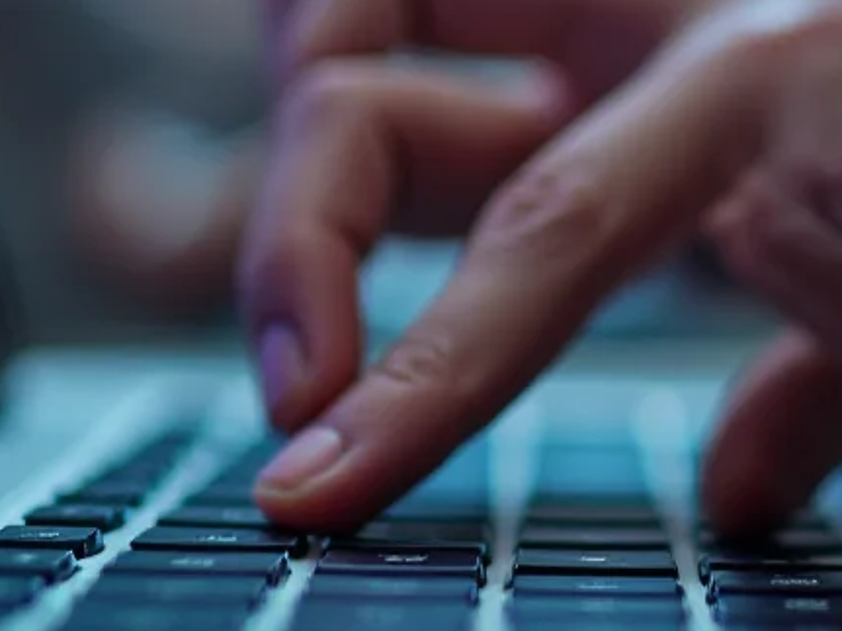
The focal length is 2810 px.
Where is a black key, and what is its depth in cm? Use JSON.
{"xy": [196, 565], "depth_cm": 25.2}
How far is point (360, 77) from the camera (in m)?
0.34
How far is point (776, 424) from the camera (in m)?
0.29
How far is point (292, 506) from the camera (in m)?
0.27
